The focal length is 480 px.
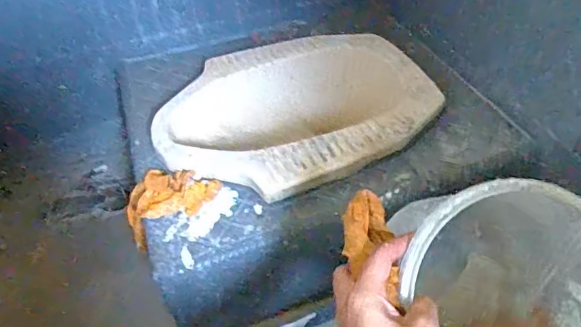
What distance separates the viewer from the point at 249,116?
2.974 ft

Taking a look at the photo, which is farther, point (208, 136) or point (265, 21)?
point (265, 21)

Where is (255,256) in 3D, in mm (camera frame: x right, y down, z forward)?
(-50, 136, 705)

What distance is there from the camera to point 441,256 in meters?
0.606

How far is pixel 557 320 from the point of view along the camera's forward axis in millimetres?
496

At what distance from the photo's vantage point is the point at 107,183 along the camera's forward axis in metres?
1.095

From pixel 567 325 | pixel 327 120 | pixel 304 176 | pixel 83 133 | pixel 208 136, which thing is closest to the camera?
pixel 567 325

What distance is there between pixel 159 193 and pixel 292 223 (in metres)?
0.216

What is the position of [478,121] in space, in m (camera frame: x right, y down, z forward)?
(0.328, -0.074, 0.840)

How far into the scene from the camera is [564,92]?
2.305 feet

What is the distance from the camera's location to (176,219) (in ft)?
2.414

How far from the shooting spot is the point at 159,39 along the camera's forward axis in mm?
1059

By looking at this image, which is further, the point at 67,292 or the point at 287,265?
the point at 67,292

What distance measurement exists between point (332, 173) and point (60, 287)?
0.641 metres

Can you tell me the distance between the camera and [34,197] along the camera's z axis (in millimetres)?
1085

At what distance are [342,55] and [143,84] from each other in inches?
16.88

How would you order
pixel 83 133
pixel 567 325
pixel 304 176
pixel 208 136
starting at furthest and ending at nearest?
pixel 83 133 → pixel 208 136 → pixel 304 176 → pixel 567 325

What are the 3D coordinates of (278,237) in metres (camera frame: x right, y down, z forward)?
(-0.017, 0.109, 0.712)

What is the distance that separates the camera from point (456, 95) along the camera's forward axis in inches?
35.03

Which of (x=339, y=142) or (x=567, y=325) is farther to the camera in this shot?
(x=339, y=142)

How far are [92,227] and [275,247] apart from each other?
0.512m

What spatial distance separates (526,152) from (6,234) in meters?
1.030

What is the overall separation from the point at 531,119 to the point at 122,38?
813mm
